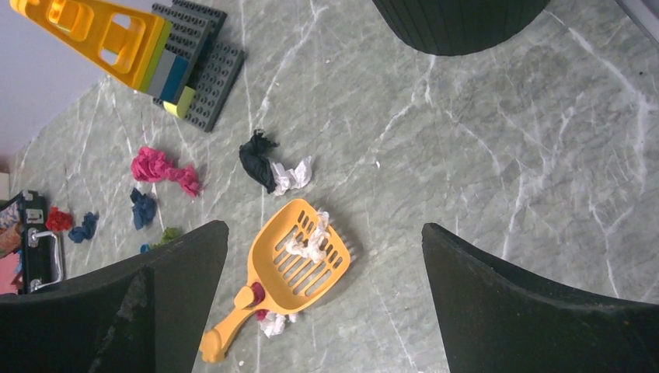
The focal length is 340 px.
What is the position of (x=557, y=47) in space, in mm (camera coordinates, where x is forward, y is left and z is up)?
(316, -210, 130)

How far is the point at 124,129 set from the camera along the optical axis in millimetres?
583

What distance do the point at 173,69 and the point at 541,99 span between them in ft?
1.449

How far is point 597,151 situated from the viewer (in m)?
0.290

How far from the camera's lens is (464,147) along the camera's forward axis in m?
0.338

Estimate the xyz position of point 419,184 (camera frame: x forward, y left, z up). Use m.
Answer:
(0.351, -0.087, 0.000)

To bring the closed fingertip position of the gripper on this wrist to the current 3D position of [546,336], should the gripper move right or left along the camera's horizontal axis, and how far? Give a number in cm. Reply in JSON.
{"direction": "right", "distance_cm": 4.4}

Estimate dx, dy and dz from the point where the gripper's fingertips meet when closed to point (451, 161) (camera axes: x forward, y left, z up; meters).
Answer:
(0.192, -0.123, 0.043)

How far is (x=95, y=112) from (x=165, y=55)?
306 mm

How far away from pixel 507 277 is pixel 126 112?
669mm

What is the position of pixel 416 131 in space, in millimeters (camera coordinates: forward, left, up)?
(361, -87, 57)

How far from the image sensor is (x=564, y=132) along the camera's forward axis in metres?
0.302

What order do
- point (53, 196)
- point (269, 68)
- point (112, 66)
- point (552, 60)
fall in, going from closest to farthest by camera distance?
point (552, 60), point (112, 66), point (269, 68), point (53, 196)

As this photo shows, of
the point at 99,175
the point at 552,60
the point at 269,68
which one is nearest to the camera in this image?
the point at 552,60

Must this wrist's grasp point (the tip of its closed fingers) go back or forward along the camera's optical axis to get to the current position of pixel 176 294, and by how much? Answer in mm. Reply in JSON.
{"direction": "back", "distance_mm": 45}

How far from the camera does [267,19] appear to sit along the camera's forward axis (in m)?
0.480

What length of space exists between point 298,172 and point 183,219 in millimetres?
210

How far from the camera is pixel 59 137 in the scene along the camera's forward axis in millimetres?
674

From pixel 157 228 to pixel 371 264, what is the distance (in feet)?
1.127

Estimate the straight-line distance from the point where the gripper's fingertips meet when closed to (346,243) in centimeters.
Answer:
23.1

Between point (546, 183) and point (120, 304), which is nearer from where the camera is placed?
point (120, 304)

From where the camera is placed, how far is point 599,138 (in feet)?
0.954

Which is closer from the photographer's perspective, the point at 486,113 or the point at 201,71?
the point at 486,113

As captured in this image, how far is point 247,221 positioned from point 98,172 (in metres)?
0.356

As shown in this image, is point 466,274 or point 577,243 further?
point 577,243

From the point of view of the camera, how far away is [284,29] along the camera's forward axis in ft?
1.522

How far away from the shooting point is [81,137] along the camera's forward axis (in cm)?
63.8
